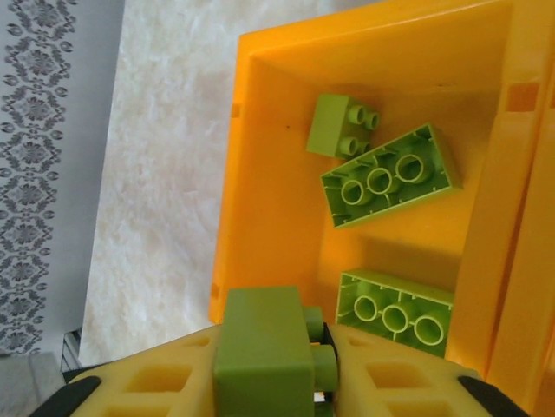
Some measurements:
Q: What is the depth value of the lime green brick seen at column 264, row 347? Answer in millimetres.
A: 71 millimetres
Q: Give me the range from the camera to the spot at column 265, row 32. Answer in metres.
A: 0.147 metres
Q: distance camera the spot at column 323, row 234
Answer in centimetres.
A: 21.8 centimetres
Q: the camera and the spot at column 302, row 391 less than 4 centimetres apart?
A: no
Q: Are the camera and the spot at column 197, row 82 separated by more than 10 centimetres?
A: yes
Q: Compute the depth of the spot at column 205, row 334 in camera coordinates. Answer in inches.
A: 3.3 inches
